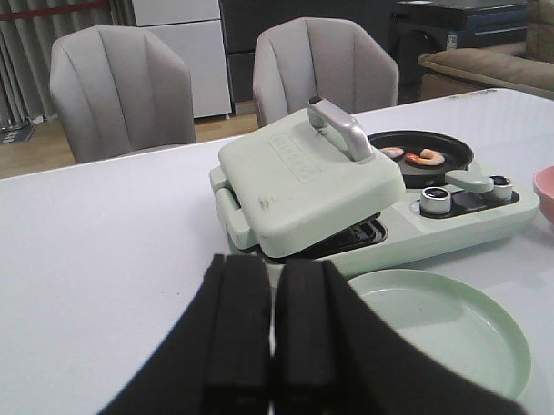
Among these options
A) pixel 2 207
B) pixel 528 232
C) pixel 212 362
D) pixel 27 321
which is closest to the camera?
pixel 212 362

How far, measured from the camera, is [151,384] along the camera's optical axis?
6.8 cm

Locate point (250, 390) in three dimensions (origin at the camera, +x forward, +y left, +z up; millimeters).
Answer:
(74, 4, -30)

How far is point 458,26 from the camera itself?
2.043 metres

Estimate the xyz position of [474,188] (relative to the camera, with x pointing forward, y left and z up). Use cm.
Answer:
(49.0, -21.6, 2.1)

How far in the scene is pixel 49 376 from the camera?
1.406 ft

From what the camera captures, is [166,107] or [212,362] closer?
[212,362]

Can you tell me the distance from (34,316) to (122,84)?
4.362 feet

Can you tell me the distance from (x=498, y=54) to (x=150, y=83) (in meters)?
1.348

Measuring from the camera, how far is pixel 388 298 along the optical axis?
1.564 ft

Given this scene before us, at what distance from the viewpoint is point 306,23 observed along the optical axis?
4.733ft

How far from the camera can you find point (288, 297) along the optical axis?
0.325 ft

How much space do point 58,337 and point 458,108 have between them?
915mm

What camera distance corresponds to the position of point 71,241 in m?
0.638

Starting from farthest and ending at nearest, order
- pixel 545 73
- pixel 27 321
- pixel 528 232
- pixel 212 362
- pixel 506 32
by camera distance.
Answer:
pixel 506 32 > pixel 545 73 > pixel 528 232 > pixel 27 321 > pixel 212 362

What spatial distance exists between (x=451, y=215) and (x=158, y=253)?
0.367m

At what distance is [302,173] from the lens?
494mm

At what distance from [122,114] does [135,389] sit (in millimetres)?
1763

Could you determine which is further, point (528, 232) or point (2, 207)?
point (2, 207)

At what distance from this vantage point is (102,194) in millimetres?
757

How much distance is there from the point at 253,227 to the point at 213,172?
0.562 ft

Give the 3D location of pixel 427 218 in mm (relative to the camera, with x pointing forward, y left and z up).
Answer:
(507, -170, -12)

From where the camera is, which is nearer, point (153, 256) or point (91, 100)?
point (153, 256)
